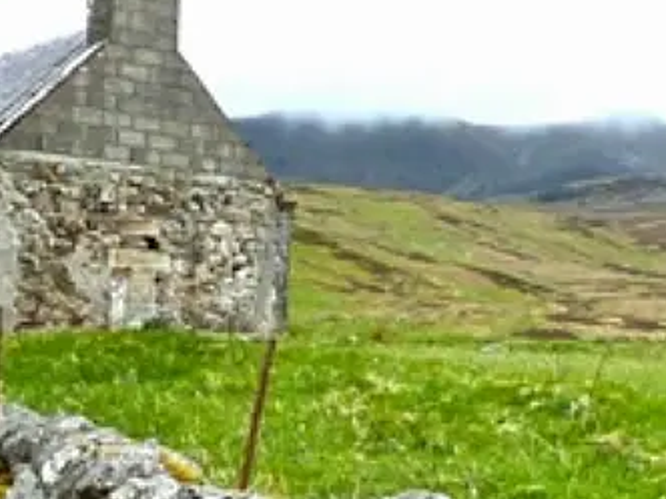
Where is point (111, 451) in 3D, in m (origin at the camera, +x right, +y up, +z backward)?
(-1.58, -1.45, -10.04)

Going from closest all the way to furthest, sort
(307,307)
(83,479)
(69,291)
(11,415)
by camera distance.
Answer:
(83,479) < (11,415) < (69,291) < (307,307)

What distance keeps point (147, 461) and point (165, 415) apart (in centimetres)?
469

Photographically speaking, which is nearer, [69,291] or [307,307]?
[69,291]

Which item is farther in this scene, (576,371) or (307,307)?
(307,307)

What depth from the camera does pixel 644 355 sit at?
28216 mm

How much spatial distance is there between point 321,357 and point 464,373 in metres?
2.63

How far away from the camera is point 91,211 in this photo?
29656 millimetres

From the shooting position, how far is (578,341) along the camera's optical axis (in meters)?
35.0

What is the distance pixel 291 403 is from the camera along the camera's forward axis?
49.9 feet

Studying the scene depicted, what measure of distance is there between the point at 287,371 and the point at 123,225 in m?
13.1

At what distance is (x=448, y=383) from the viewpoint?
16407mm

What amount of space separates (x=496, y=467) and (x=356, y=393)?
425cm

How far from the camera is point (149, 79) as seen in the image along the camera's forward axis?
3106cm

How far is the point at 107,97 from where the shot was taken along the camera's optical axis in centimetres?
3019

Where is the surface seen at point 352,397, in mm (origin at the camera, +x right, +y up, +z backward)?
(197, -1612, -15593)

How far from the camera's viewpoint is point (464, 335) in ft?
121

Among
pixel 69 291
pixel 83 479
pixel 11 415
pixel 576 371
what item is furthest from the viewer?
pixel 69 291

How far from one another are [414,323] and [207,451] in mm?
48236

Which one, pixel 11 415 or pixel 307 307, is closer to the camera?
pixel 11 415

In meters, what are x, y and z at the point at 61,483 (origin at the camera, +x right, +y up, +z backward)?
(-1.95, -1.69, -10.11)

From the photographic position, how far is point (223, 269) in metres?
31.9

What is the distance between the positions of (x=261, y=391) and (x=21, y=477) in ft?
8.03
